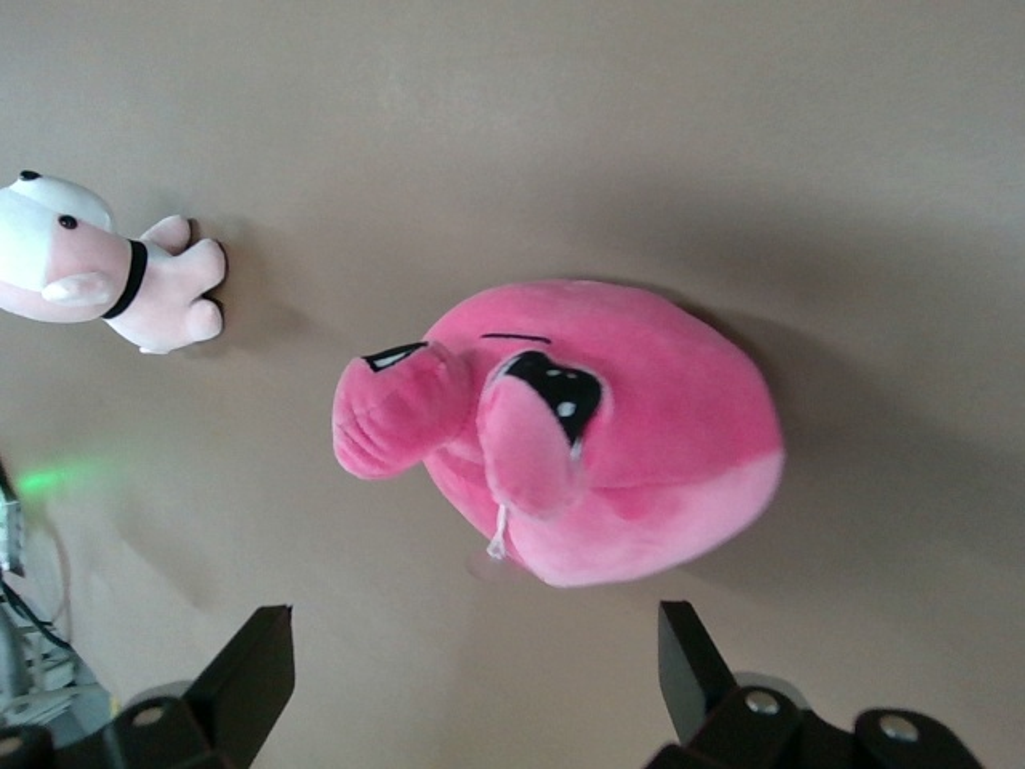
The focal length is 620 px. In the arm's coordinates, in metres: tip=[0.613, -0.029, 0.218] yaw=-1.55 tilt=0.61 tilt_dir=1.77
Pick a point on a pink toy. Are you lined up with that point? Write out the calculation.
Pink toy: at (582, 417)
Spot straight below the gripper: (616, 501)
Offset right in the image ~ -0.007 m
Offset up in the image ~ 0.036 m
Image right, in the arm's axes = (cos(yaw), sin(yaw)) = (cos(-1.55), sin(-1.55)) = (0.021, -1.000)
Image up, in the arm's axes = (-sin(yaw), cos(yaw)) = (1.000, 0.021)
Move = offset right * image right + offset up * image up = -0.007 * (0.021, -1.000) + 0.036 * (1.000, 0.021) = (0.036, 0.008) m
Target = tip + move = (0.613, -0.029) + (0.036, 0.008) = (0.649, -0.021) m
Distance to move = sqrt(0.036**2 + 0.008**2) = 0.037 m
Lined up (within 0.02 m)? 0.037 >= 0.02, so no
